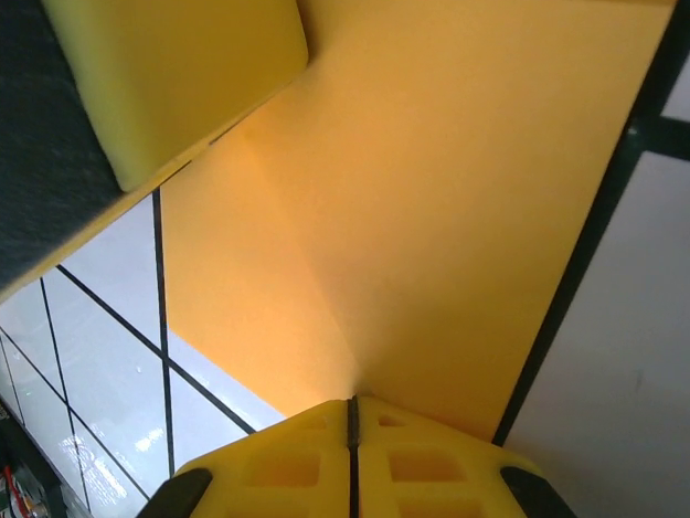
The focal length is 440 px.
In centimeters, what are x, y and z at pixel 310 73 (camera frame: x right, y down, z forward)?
(-0.6, -3.2, 7.5)

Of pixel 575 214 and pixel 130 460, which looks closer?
pixel 575 214

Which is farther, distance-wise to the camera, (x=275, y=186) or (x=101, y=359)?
(x=101, y=359)

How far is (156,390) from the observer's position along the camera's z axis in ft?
0.521

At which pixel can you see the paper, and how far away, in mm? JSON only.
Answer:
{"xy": [434, 202], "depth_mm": 69}

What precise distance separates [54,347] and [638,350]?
25.4 centimetres

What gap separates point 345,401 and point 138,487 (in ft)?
0.578

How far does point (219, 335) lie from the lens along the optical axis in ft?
0.388

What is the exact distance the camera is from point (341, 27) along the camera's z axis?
0.069m

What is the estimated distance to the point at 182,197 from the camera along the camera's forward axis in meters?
0.110

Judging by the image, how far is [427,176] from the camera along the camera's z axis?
0.223ft

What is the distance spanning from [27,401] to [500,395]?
1.157 feet

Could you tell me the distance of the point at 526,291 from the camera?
0.064 metres

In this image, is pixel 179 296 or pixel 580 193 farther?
pixel 179 296

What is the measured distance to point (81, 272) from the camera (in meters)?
0.169

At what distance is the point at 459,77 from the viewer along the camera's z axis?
6.1cm

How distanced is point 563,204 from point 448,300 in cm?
2.4

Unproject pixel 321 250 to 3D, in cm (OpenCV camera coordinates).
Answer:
(-0.5, -0.2, 8.6)
